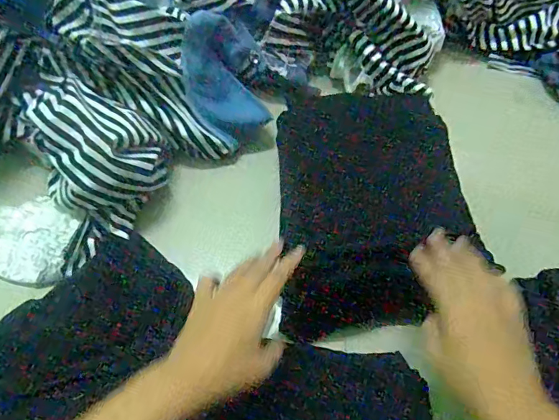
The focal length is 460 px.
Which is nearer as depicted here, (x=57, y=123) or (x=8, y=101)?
(x=57, y=123)

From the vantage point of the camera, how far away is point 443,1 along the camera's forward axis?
61.4cm

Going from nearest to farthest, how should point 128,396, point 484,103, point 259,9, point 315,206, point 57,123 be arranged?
point 128,396
point 57,123
point 315,206
point 259,9
point 484,103

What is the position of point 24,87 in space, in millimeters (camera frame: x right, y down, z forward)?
(-280, -135, 505)

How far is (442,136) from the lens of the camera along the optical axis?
0.529m

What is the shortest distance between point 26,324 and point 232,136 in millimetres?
293

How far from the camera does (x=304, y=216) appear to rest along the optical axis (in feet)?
1.623

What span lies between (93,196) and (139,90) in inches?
4.95

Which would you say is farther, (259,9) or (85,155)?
(259,9)

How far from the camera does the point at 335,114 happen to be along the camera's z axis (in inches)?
21.34

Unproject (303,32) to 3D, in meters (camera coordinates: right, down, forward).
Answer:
(0.030, -0.221, 0.572)

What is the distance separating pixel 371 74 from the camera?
1.964 feet

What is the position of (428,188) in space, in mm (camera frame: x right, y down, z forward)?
(164, -24, 506)

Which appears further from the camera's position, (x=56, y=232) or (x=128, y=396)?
(x=56, y=232)

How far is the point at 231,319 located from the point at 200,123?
26.4 cm

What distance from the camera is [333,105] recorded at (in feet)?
1.798

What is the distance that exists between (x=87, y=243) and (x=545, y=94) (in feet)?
2.026

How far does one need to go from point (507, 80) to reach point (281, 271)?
1.567 ft

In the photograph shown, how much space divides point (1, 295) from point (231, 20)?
0.458 m

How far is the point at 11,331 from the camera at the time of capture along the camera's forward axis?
1.445 ft

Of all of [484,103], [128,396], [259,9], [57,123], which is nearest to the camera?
[128,396]

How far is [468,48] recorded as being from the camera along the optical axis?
0.642 metres

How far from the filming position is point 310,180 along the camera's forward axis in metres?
0.514
